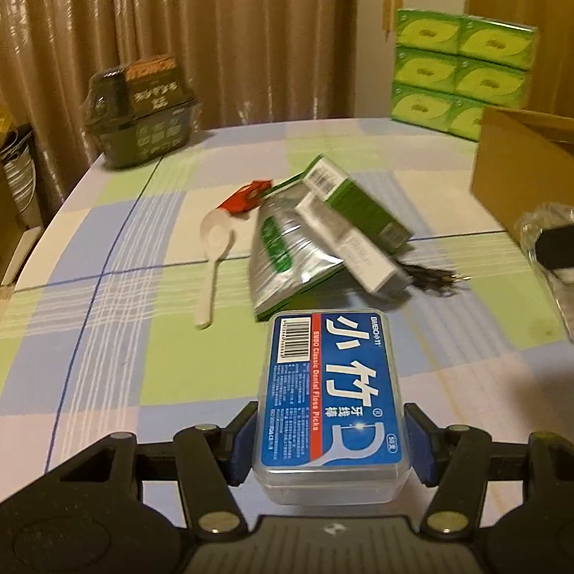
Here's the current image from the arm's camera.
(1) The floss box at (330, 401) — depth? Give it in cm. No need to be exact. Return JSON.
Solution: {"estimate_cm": 14}
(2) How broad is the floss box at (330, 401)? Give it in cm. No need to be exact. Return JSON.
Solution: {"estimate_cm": 5}
